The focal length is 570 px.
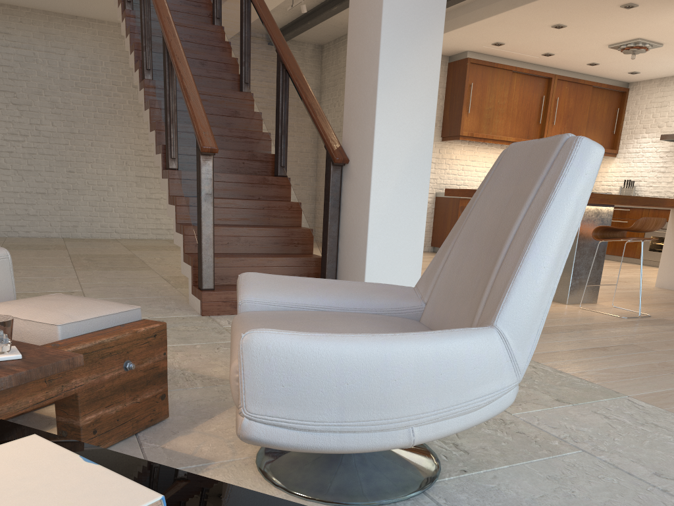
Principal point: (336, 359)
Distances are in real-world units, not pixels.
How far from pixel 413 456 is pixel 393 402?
56 centimetres

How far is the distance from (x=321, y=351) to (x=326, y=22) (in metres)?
8.04

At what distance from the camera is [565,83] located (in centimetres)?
888

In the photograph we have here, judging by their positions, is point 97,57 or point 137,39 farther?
point 97,57

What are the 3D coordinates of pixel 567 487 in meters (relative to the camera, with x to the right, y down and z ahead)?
(0.70, 0.38, 1.73)

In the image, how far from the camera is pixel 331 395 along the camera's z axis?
1228mm

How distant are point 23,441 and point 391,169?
3174mm

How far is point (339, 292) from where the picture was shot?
2.03 m

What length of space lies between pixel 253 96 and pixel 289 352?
4.81m

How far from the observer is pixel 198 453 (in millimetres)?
1820

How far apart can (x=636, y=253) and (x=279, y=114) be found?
6659 millimetres

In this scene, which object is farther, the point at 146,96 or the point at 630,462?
the point at 146,96

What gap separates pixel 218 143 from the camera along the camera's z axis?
493 centimetres

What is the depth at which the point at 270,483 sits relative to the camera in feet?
5.44

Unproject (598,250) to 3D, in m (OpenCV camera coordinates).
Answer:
(2.25, -0.94, 4.93)

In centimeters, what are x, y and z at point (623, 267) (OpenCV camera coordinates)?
(420, -136, 841)

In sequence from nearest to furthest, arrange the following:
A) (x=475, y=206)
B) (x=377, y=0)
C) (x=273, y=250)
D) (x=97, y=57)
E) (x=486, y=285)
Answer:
(x=486, y=285) → (x=475, y=206) → (x=377, y=0) → (x=273, y=250) → (x=97, y=57)

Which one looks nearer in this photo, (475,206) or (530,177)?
(530,177)

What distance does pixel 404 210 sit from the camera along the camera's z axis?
12.5ft

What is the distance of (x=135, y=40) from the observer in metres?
5.52

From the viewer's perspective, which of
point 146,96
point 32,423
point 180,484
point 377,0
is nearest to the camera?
point 180,484

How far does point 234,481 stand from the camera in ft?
5.44

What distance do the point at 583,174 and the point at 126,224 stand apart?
810 centimetres
